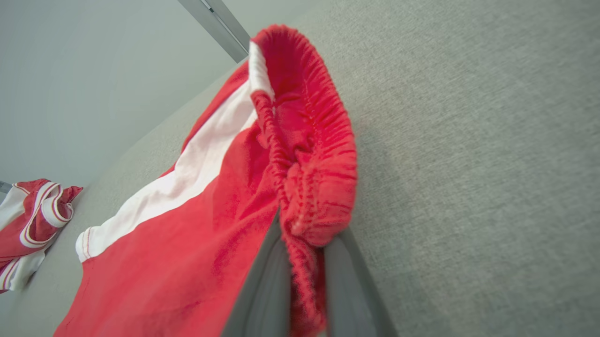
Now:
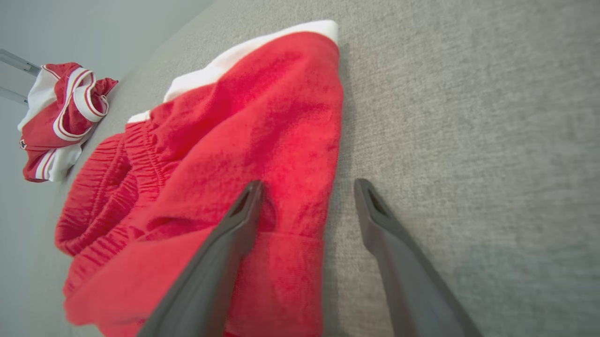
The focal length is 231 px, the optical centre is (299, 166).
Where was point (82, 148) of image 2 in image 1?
[46, 253]
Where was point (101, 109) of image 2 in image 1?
[66, 215]
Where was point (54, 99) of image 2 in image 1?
[22, 211]
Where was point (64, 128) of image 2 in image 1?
[31, 236]
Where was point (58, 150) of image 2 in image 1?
[22, 259]
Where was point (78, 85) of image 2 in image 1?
[46, 197]
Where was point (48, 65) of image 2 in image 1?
[20, 183]
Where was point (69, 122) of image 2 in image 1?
[35, 230]
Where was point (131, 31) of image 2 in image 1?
[97, 142]
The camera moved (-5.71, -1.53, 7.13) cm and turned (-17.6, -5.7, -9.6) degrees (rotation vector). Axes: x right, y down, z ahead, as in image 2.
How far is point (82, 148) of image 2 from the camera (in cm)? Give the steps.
In image 1: (46, 253)
Lens distortion: too large to triangulate
Depth by eye ≈ 34.8 cm
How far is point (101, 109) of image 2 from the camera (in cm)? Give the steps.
In image 1: (66, 215)
Lens distortion: too large to triangulate
Depth by eye ≈ 32.8 cm
